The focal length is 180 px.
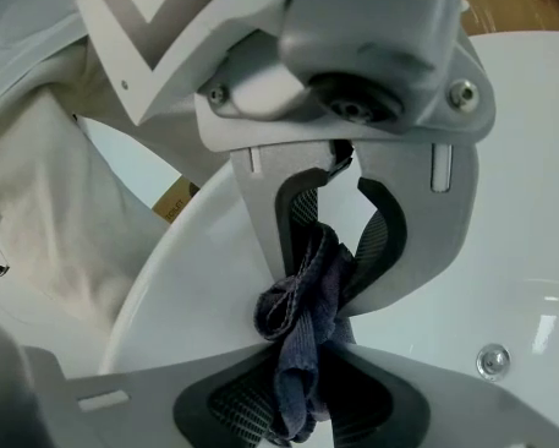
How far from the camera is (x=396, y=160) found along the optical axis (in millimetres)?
71

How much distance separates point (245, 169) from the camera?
0.112m

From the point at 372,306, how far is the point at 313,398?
6.3 cm

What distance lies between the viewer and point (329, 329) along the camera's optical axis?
78 mm

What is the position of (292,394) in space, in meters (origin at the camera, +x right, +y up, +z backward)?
(0.003, -0.071, -0.058)

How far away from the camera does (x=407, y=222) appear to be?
0.077 m

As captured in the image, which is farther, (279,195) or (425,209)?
(279,195)

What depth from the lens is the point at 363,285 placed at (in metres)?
0.097

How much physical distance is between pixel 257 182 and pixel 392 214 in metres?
0.076

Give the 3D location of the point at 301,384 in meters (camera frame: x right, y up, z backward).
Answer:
(0.007, -0.068, -0.061)

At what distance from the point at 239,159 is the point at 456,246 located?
0.423 feet

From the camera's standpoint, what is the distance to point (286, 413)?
0.181ft

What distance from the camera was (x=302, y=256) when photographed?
12.0cm

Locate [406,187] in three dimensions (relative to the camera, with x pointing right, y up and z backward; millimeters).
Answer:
(57, 18, -73)

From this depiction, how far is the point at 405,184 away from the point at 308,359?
0.287ft

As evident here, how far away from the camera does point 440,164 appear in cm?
6.1

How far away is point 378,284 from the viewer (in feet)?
0.302

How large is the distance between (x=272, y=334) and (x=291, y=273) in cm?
4.6

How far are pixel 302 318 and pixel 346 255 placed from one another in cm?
5.3

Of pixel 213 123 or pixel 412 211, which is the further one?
pixel 213 123

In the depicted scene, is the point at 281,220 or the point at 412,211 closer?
the point at 412,211
